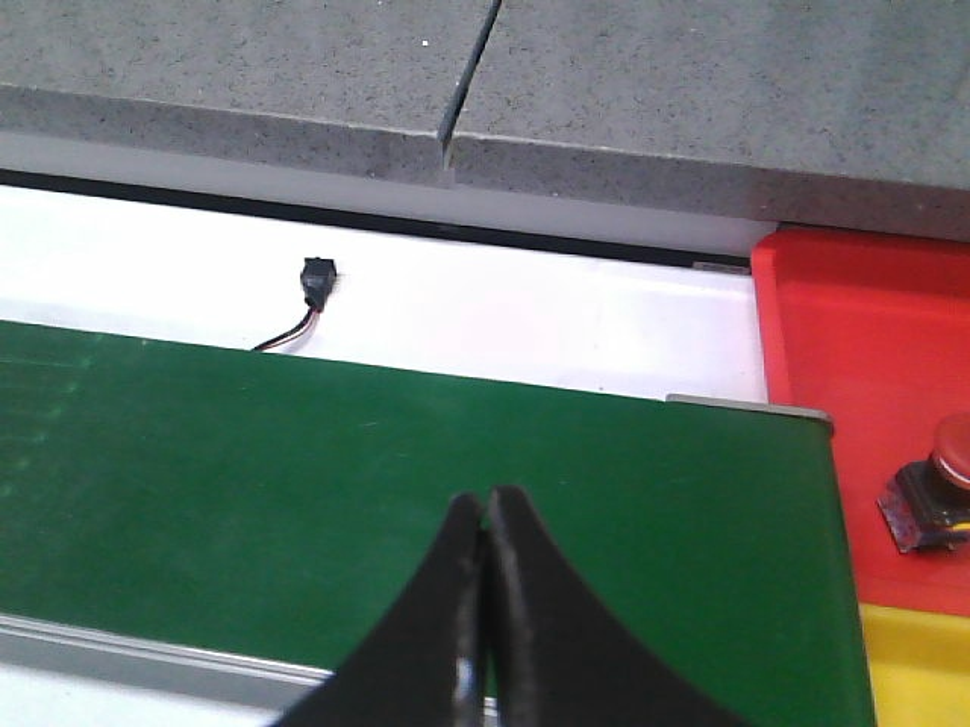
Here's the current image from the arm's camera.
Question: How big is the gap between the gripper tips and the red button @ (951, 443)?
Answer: About 30.8cm

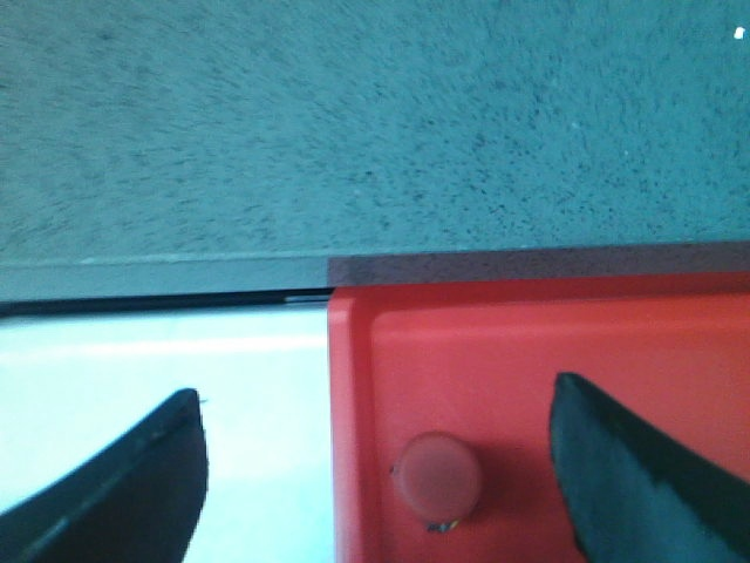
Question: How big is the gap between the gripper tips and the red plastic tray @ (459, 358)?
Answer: About 23.3cm

